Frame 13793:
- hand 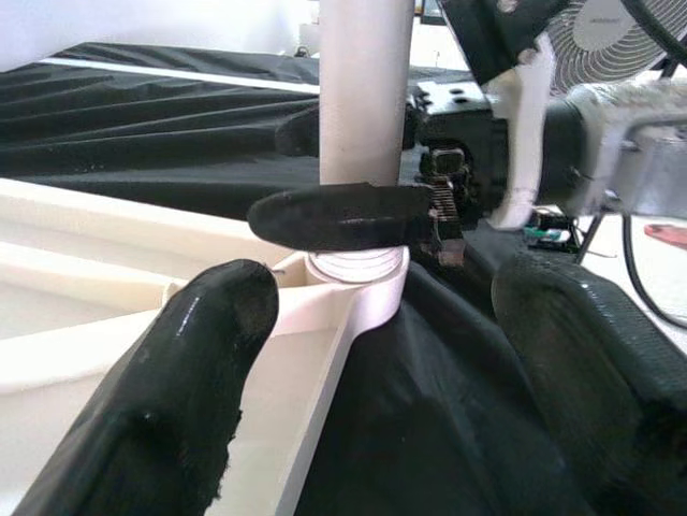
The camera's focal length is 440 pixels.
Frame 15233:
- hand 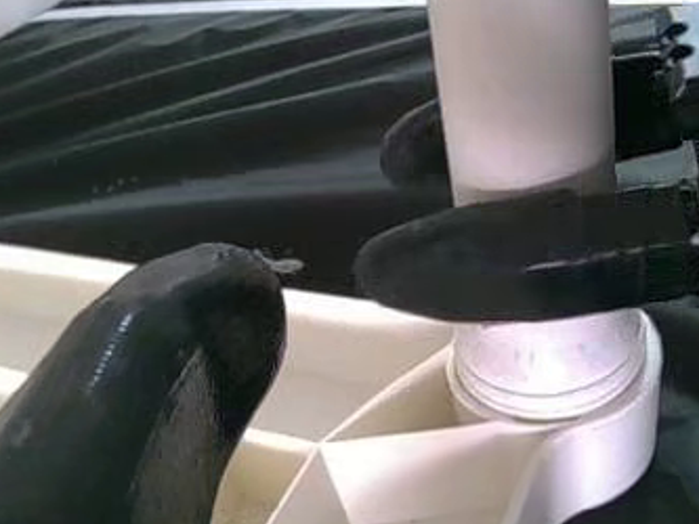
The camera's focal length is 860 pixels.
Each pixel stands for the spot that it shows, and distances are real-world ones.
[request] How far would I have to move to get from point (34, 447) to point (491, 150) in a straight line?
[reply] It's about 4.7 inches.
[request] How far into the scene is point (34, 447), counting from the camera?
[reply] Somewhere near 2.5 inches.
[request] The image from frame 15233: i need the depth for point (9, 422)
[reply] It's 2.6 inches away.
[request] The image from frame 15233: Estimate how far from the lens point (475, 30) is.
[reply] It's about 6.1 inches away.
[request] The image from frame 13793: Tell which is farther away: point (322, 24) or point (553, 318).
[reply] Point (322, 24) is deeper.
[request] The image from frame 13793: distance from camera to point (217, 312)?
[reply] 2.9 inches.
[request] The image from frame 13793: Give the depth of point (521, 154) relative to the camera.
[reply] About 6.1 inches.
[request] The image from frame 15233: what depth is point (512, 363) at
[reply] It's roughly 7.9 inches from the lens.
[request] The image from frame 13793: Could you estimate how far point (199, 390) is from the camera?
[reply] About 2.4 inches from the camera.
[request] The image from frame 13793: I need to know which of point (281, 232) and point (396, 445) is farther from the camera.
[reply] Point (396, 445) is the more distant one.
